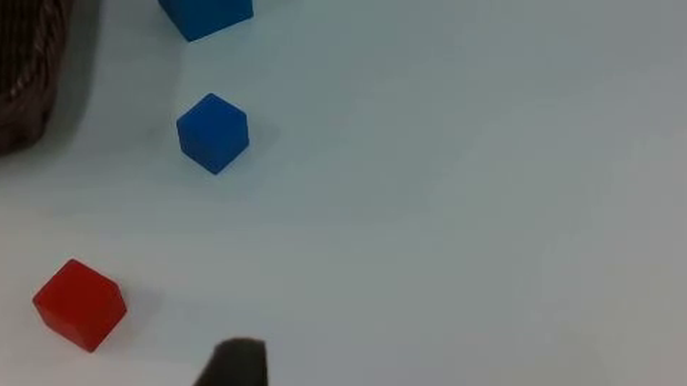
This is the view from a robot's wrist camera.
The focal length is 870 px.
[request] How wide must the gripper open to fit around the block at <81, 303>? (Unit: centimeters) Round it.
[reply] It's about 4 cm across.
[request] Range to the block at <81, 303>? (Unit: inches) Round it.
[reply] The block at <81, 303> sits about 16 in away.
